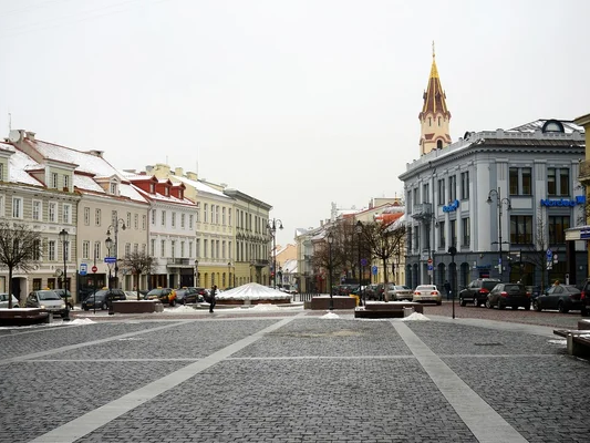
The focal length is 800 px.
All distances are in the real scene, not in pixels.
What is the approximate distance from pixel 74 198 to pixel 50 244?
4534 millimetres

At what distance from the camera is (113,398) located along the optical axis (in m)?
11.2

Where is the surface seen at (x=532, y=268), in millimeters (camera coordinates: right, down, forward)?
(19932, 3940, 67416)

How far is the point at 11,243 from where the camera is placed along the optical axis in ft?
162

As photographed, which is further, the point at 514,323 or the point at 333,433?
the point at 514,323

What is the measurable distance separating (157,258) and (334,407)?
6989 cm

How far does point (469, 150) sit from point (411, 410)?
202ft

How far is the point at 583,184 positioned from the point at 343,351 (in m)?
35.0

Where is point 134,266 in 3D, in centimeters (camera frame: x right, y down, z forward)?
(-1332, 372, 6672)

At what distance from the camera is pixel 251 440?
816cm

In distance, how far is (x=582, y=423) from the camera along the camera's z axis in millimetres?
8968

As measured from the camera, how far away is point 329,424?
29.4 ft

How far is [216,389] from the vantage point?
12.0m

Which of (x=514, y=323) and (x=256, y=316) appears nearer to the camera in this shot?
(x=514, y=323)

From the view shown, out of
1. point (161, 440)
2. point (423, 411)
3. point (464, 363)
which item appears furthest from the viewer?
point (464, 363)

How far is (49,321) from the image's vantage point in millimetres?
32636

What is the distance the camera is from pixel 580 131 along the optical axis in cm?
7218

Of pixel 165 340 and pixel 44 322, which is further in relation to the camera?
pixel 44 322

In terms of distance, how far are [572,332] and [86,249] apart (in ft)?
183

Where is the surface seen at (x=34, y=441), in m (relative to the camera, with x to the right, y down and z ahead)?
(-2.65, 2.24, 8.20)

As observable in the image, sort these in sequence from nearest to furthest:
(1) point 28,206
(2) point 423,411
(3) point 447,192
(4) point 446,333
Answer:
1. (2) point 423,411
2. (4) point 446,333
3. (1) point 28,206
4. (3) point 447,192

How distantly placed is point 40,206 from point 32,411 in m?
54.1

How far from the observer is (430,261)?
66586 mm
